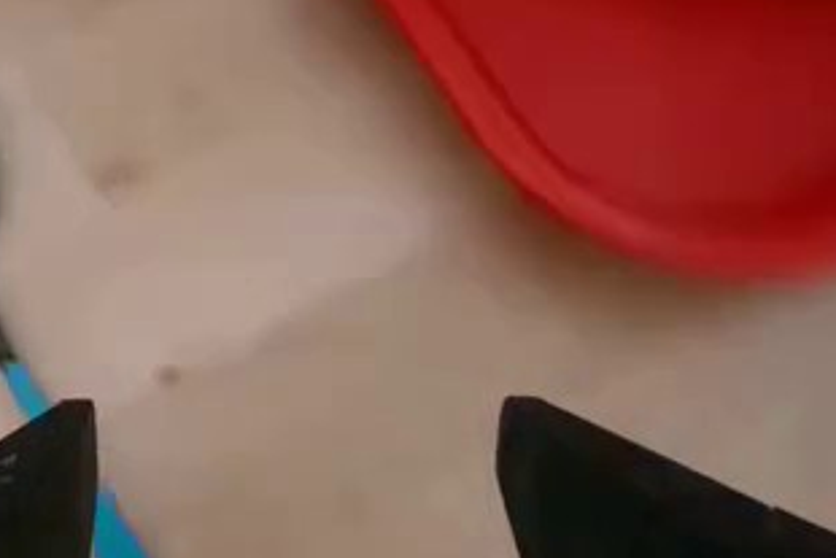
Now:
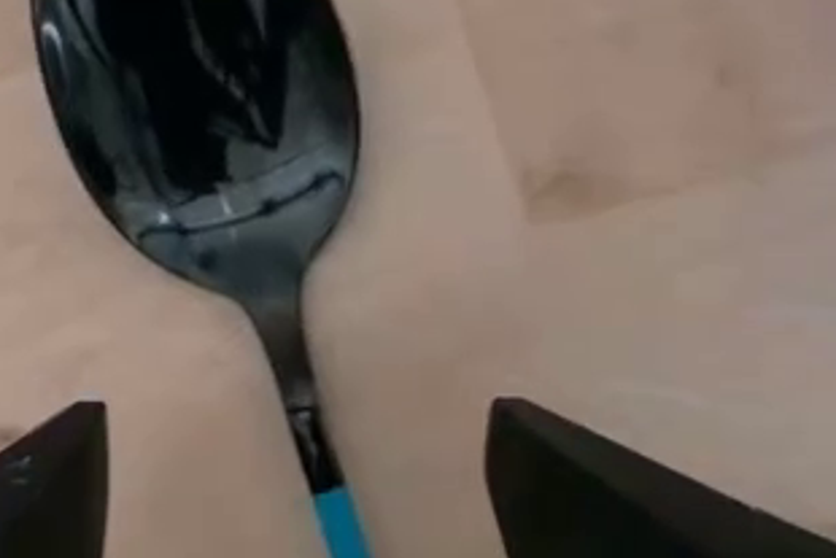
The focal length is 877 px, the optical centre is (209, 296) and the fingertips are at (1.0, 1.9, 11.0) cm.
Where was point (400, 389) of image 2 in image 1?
[48, 304]
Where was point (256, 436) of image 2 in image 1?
out of view
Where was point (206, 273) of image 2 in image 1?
out of view
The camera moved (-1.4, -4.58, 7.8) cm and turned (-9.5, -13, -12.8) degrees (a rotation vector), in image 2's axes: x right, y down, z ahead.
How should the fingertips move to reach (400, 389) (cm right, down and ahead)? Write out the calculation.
Match in image 1: (48, 304)
Lens distortion: small
With the camera's turn undone = (48, 304) rotated by (9.5, 13, 12.8) degrees = (265, 145)
Shift in y = 145 − 389 = -244 px
Pixels from centre = 145 − 296 = -151 px
Depth = (focal length × move down − pixels from centre × move ahead) ÷ shift = (877 × (-4.58) − (-151) × 7.8) ÷ (-244) = (-4016.66 − (-1177.8)) ÷ (-244) = -2838.86 ÷ (-244) = 11.6 cm
Right of the camera = (x − centre x) × depth ÷ focal length = (400 − 209) × 11.6 ÷ 877 = 2.5 cm
Down from the camera = (y − centre y) × depth ÷ focal length = (389 − 296) × 11.6 ÷ 877 = 1.2 cm
From the fingertips = (right, down, depth) − fingertips = (2.5, 1.2, 11.6) − (1.0, 1.9, 11.0) = (1.5, -0.7, 0.6) cm
If I closed now, would that point be between the fingertips? maybe
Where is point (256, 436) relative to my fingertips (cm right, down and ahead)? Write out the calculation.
Match in image 1: out of view, so can't triangulate
Estimated depth ≈ 12.2 cm
Right of the camera = (x − centre x) × depth ÷ focal length = (256 − 209) × 12.2 ÷ 877 = 0.7 cm
Down from the camera = (y − centre y) × depth ÷ focal length = (436 − 296) × 12.2 ÷ 877 = 1.9 cm
From the fingertips = (right, down, depth) − fingertips = (0.7, 1.9, 12.2) − (1.0, 1.9, 11.0) = (-0.3, 0.0, 1.2) cm
If I closed now, would that point be between the fingertips? maybe
